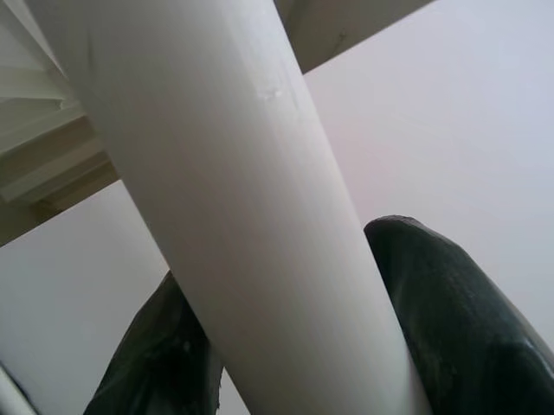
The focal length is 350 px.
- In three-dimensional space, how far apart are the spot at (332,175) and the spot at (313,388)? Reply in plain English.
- Roughly 3.6 centimeters.
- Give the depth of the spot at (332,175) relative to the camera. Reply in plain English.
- 6.1 centimeters from the camera.
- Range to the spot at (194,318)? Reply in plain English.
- Roughly 6.4 centimeters.
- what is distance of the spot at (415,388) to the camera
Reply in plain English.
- The camera is 6.3 centimeters from the spot at (415,388).
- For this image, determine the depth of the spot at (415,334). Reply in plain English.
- The depth is 6.6 centimeters.
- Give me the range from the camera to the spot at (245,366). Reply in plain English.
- Looks like 6.3 centimeters.
